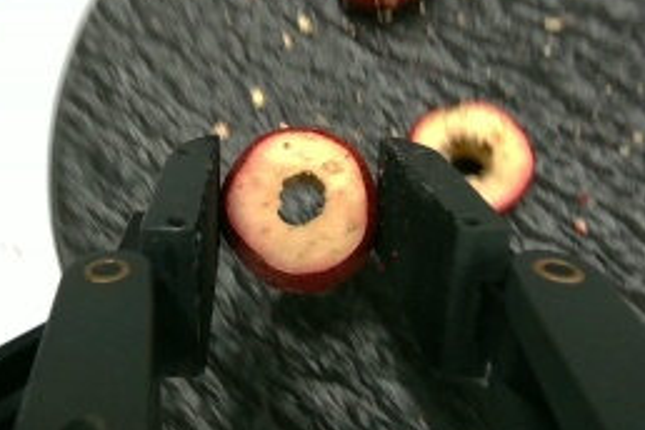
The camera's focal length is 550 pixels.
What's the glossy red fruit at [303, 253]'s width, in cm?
2.3
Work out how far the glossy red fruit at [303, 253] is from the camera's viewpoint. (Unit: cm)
8.0
